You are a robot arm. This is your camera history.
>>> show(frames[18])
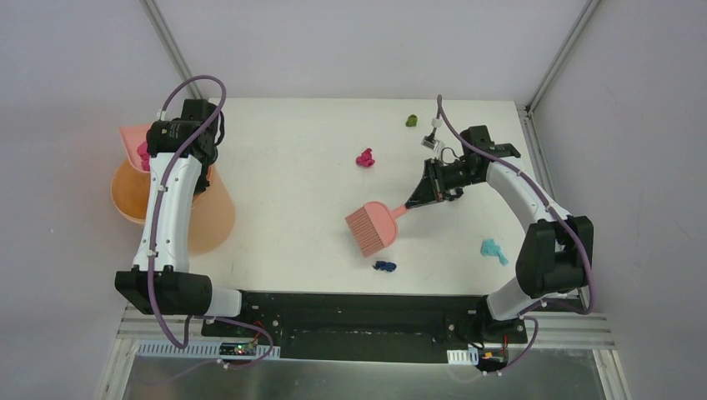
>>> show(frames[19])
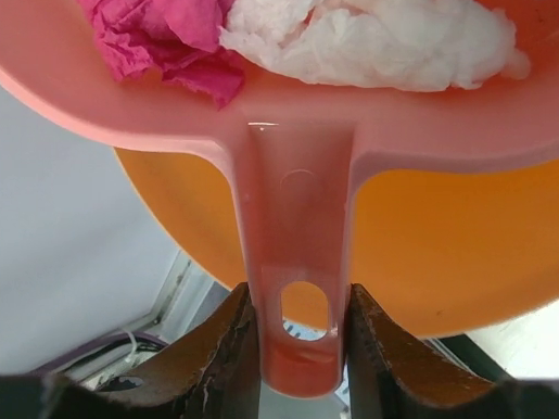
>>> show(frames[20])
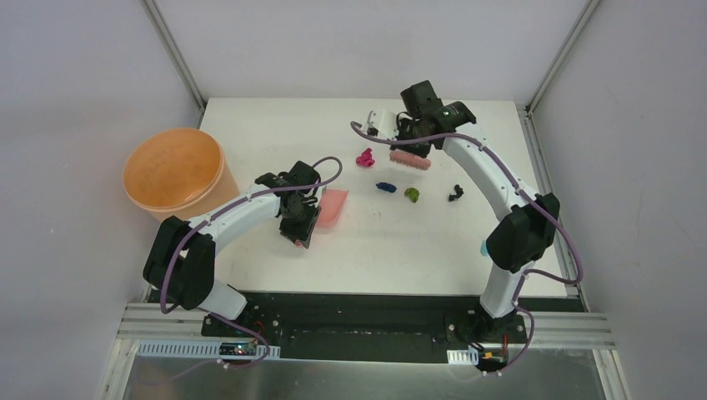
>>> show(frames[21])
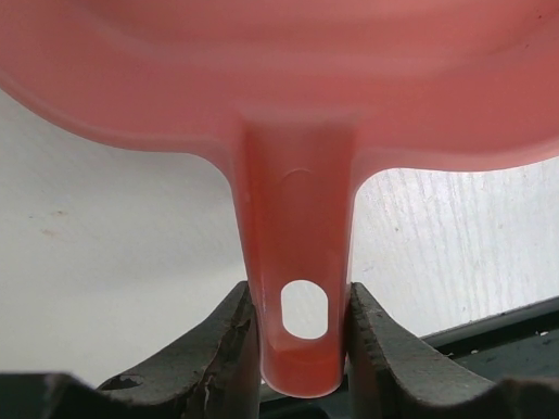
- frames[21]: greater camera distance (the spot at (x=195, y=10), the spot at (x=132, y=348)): the spot at (x=132, y=348)
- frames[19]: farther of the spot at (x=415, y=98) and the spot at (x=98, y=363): the spot at (x=98, y=363)
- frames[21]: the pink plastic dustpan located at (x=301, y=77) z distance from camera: 10 centimeters
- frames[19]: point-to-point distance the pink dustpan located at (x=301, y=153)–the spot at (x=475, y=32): 4 centimeters
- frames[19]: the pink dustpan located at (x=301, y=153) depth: 10 centimeters
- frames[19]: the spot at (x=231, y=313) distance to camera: 11 centimeters
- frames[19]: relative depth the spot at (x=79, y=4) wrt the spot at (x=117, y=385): 4 centimeters
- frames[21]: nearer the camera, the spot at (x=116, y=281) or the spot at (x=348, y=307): the spot at (x=348, y=307)
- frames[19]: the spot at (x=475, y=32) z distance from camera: 9 centimeters
